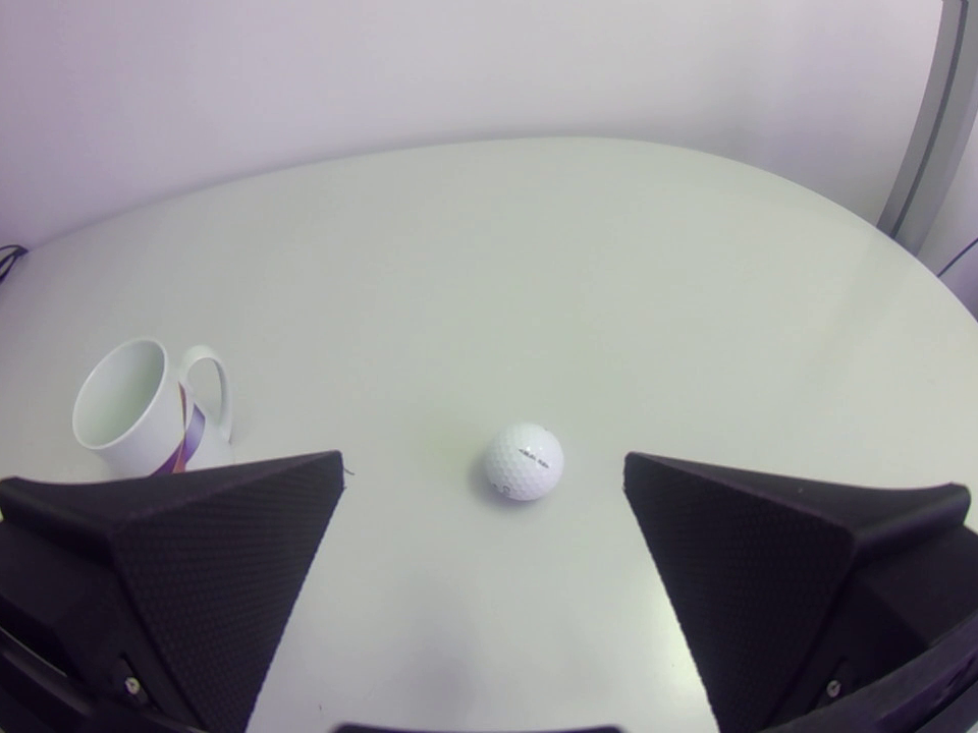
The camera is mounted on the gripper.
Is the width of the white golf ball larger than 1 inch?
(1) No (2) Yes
2
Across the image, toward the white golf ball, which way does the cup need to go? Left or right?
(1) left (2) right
2
